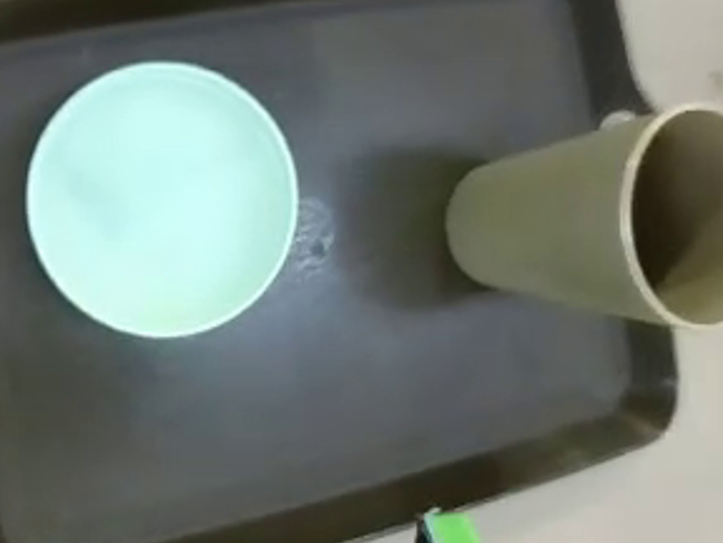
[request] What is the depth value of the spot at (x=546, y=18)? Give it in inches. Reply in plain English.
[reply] The depth at the spot at (x=546, y=18) is 19.6 inches.
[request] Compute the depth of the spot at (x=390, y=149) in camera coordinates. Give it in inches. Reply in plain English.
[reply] Measured from the camera, the spot at (x=390, y=149) is 18.3 inches away.
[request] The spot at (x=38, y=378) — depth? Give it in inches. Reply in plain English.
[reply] The picture puts the spot at (x=38, y=378) at a depth of 15.9 inches.
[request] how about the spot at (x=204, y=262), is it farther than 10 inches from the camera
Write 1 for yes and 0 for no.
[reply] 1
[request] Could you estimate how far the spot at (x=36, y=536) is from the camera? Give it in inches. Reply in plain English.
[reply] The spot at (x=36, y=536) sits 15.9 inches from the camera.
